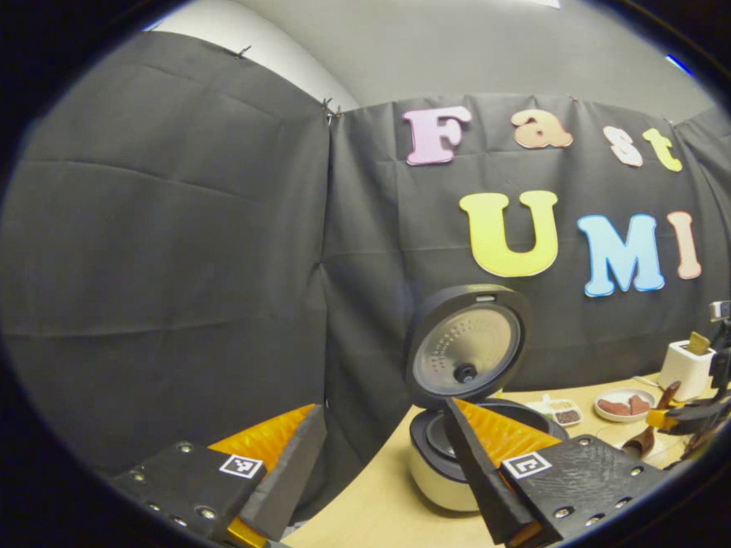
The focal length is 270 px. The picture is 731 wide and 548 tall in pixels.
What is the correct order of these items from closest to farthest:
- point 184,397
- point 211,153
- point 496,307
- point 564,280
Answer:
1. point 496,307
2. point 184,397
3. point 211,153
4. point 564,280

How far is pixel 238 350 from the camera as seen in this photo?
679 millimetres

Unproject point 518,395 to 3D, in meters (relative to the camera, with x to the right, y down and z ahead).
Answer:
(0.494, 0.461, 0.676)

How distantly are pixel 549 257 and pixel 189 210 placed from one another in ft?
3.61

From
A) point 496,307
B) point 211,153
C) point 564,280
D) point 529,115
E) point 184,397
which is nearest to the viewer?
point 496,307

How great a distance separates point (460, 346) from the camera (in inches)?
17.01

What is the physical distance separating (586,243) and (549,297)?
0.27 m

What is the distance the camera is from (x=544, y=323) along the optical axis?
0.73 m

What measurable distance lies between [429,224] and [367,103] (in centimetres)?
283.0

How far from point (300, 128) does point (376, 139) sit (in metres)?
0.35

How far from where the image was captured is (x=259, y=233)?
0.81 meters

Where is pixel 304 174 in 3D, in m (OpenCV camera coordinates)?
(-0.259, -0.465, 1.003)

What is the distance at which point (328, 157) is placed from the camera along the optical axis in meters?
1.12

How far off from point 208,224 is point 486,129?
1.10 m

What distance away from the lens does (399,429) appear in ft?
1.99

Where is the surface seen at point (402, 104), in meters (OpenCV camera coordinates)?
(0.162, -0.942, 1.029)

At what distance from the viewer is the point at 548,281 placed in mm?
734

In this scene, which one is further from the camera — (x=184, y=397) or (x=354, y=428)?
(x=354, y=428)

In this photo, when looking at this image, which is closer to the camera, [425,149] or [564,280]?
[564,280]

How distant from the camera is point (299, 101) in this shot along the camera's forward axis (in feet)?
3.23

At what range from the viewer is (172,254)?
53.5cm

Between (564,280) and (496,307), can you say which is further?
(564,280)

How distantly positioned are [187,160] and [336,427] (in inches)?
49.29
